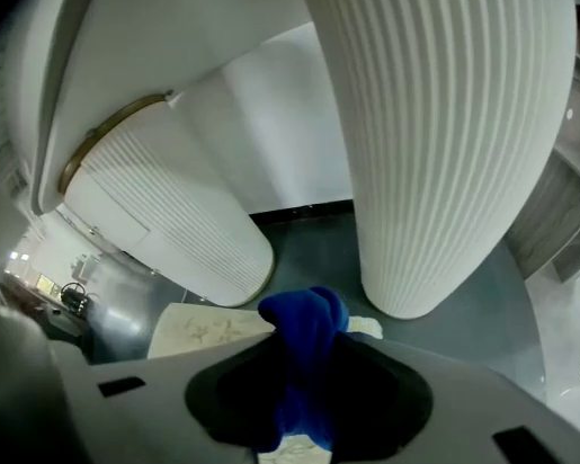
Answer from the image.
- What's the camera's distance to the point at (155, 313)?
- about 0.887 metres
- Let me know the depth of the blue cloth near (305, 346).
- about 0.070 metres
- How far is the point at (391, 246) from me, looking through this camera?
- about 0.249 metres
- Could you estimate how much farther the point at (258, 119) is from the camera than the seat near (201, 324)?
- about 0.348 metres
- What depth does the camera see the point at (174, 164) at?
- about 0.374 metres
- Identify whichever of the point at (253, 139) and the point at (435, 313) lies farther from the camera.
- the point at (253, 139)
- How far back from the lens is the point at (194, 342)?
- about 0.193 metres
